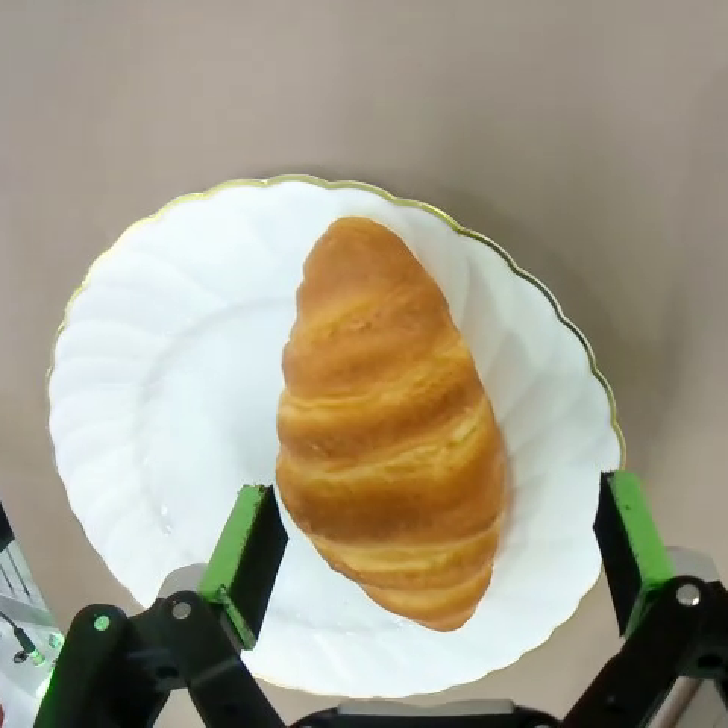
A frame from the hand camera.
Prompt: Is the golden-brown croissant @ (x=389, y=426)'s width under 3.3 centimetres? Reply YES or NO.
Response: NO.

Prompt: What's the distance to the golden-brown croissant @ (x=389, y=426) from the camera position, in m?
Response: 0.139

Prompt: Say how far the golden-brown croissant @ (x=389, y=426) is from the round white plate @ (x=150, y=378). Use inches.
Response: 4.1

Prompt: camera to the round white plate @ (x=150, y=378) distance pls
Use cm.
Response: 18.5

